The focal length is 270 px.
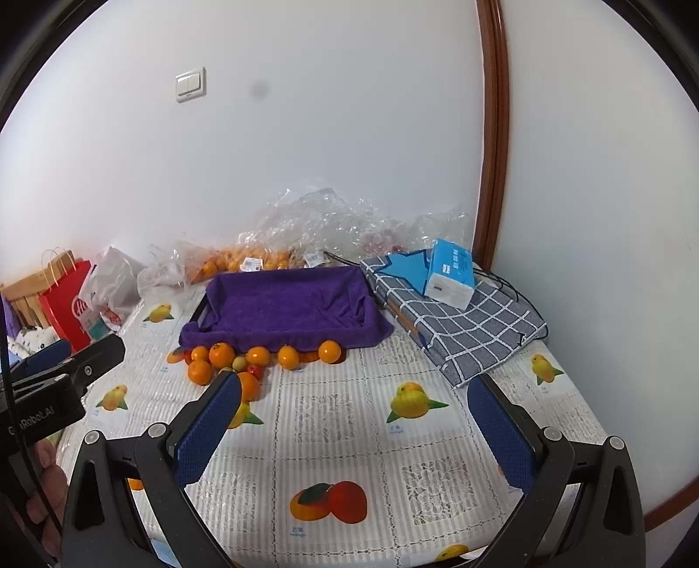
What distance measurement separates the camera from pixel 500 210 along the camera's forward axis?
65.7 cm

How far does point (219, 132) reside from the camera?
526mm

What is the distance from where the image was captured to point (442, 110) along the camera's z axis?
0.55 m

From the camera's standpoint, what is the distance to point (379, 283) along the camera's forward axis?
50.5cm

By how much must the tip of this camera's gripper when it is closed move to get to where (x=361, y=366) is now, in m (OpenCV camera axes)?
(0.009, 0.068, 0.267)

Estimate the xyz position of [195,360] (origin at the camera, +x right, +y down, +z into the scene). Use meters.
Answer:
(-0.250, 0.098, 0.359)

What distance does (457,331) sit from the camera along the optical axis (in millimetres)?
422

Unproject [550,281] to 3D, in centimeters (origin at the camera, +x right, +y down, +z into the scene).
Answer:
(46.2, -3.7, 51.0)

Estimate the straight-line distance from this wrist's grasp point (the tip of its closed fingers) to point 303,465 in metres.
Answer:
0.22

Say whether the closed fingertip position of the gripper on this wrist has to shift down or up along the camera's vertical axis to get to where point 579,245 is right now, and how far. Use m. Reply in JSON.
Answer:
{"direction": "up", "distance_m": 0.144}

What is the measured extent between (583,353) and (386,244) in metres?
0.54

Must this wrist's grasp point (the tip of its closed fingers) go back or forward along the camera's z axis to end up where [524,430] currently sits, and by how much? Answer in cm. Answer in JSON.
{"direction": "back", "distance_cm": 6.3}

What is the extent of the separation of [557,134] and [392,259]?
49.2 centimetres

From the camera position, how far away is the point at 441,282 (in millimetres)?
469

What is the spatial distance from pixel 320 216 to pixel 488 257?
0.51 meters

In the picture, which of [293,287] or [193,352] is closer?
[193,352]

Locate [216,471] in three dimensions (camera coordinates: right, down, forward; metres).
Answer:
(-0.167, 0.210, 0.242)

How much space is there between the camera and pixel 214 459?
0.838 feet

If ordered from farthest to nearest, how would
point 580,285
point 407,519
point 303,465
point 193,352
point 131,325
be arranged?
point 131,325 > point 580,285 > point 193,352 > point 303,465 > point 407,519

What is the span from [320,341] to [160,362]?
302mm

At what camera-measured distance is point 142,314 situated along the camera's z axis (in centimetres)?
48.8

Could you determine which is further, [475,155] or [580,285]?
[475,155]

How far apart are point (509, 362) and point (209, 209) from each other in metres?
0.78

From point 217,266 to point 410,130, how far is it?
2.004 ft

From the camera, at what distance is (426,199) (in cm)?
68.7

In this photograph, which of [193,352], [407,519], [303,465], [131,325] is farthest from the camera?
[131,325]
